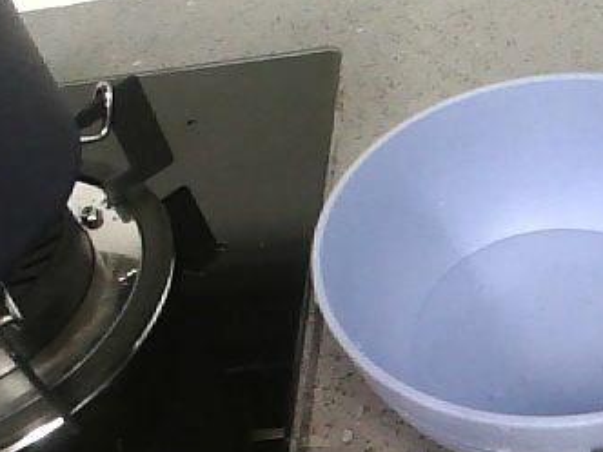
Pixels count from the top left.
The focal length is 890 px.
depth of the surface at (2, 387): 360 mm
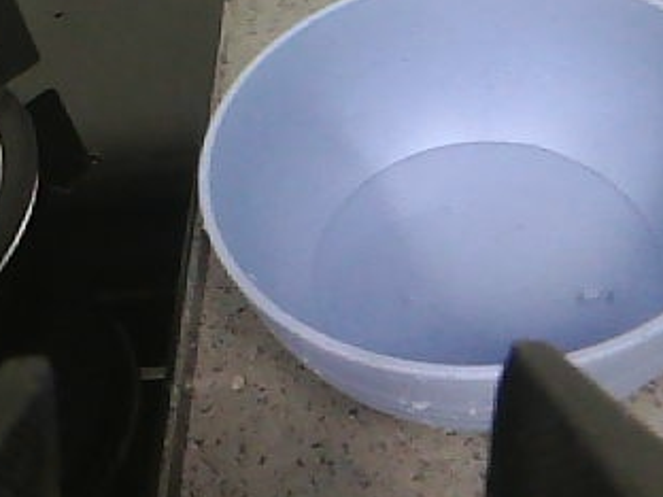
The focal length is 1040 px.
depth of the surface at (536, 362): 110 mm
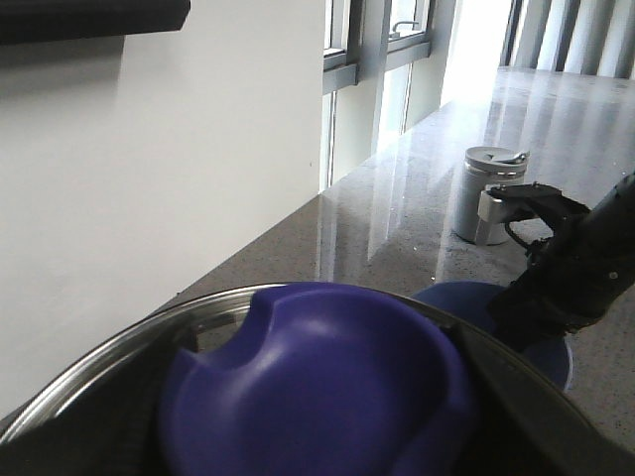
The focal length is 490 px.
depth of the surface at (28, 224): 383 mm
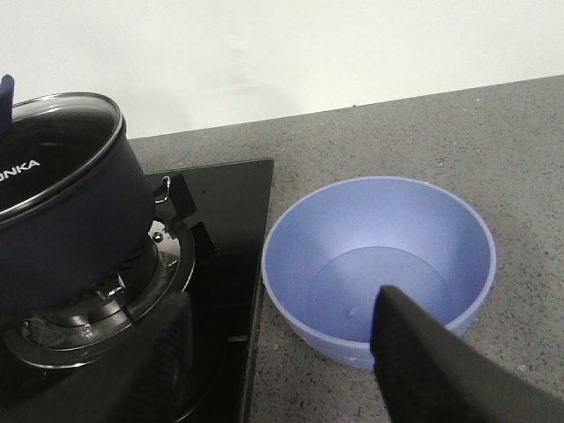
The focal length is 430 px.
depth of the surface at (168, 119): 603 mm
